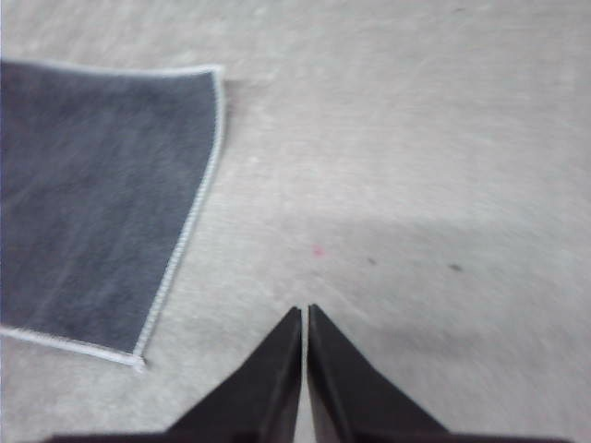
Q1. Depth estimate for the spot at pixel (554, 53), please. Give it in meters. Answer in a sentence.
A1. The camera sees the spot at pixel (554, 53) at a depth of 0.339 m.

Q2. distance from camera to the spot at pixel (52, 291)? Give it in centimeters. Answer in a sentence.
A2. From the lens, the spot at pixel (52, 291) is about 30.7 cm away.

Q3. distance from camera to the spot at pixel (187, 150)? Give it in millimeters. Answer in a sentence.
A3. From where the picture was taken, the spot at pixel (187, 150) is about 350 mm away.

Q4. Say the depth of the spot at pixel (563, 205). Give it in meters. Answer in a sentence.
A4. From the lens, the spot at pixel (563, 205) is about 0.279 m away.

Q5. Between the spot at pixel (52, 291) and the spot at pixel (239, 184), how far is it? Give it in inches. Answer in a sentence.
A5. The spot at pixel (239, 184) and the spot at pixel (52, 291) sit about 6.2 in from each other.

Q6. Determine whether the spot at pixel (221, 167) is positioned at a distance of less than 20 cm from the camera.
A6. No.

